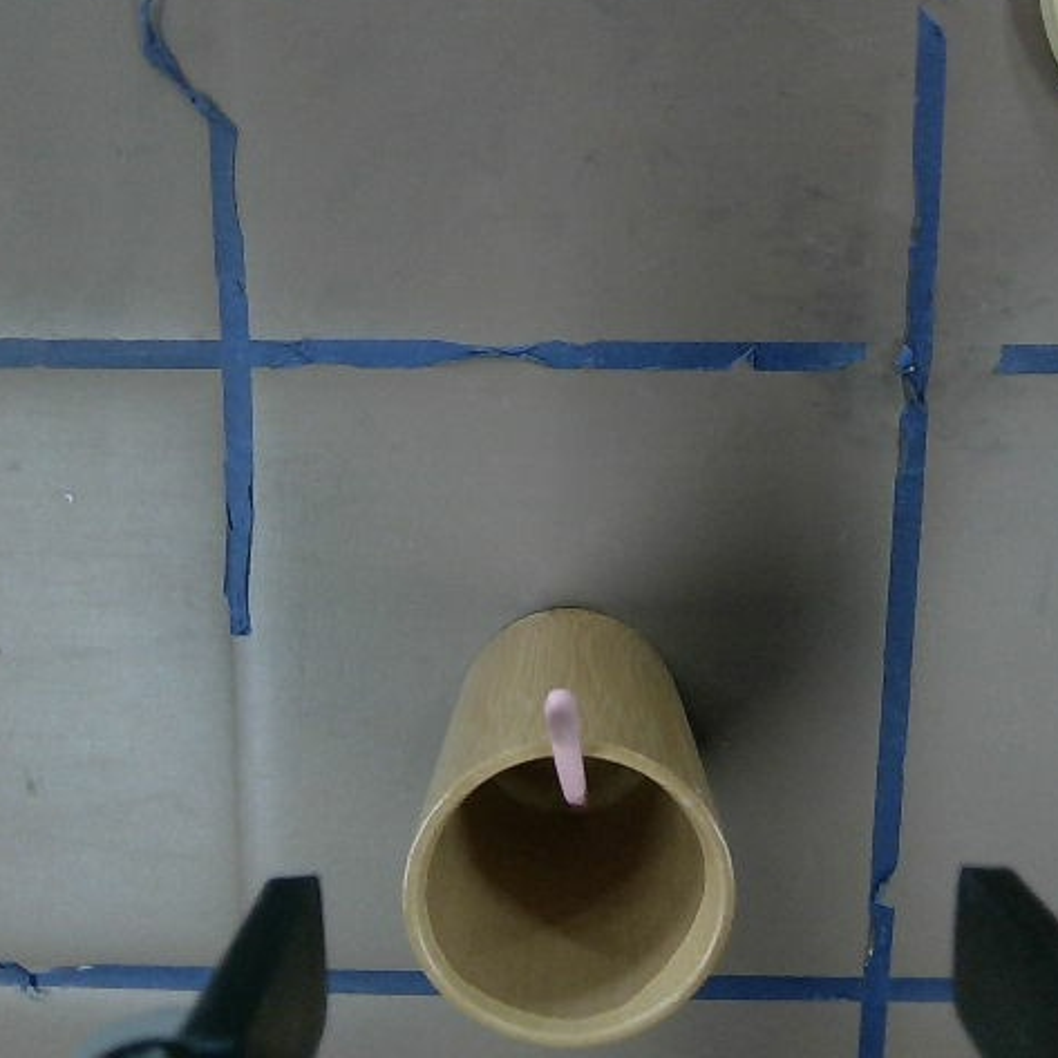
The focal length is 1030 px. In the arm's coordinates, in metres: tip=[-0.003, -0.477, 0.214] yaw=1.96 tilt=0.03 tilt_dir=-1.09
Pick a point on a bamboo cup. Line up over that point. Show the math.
Bamboo cup: at (564, 924)
Spot straight below the gripper: (615, 702)
Error right in the picture ≈ -0.015 m
Error up in the picture ≈ -0.075 m
Picture right, in the arm's axes = (cos(yaw), sin(yaw)) = (cos(1.96), sin(1.96)) = (-0.379, 0.925)
Picture up, in the arm's axes = (-sin(yaw), cos(yaw)) = (-0.925, -0.379)
Move = error right × picture right + error up × picture up = -0.015 × (-0.379, 0.925) + (-0.075) × (-0.925, -0.379) = (0.075, 0.015) m
New position = tip + move = (-0.003, -0.477) + (0.075, 0.015) = (0.072, -0.462) m
Distance to move = √(0.075² + 0.015²) = 0.076 m
Lined up before the move (within 0.02 m)? 0.076 ≥ 0.02, so no
